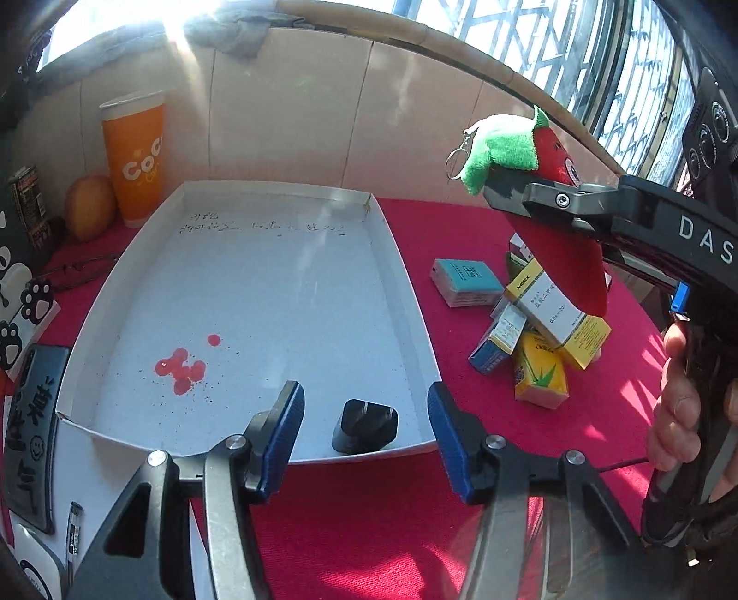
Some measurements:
Checking: how far is the spot at pixel 136,346 from the black charger plug at 365,432 (cm)? Tell me briefly.
~18.7 centimeters
Determine whether the black charger plug at 365,432 is located at a distance greater than 20 centimeters from the camera.
Nope.
depth of the red cloth at 461,231
Give it in cm. Tell me briefly.
It's about 42.4 centimeters away.
Measure the straight-line distance from the red cloth at 461,231 to the spot at pixel 357,531. Give it in cm. Tell me briefly.
Straight line: 42.2 centimeters.
At what distance from the camera does the spot at pixel 228,392 appear (cm)? Tell me briefly.
Roughly 17.4 centimeters.
Tell me the distance from the viewpoint to the spot at pixel 136,346. Give it in cm. Tell me briefly.
Looks like 17.0 centimeters.
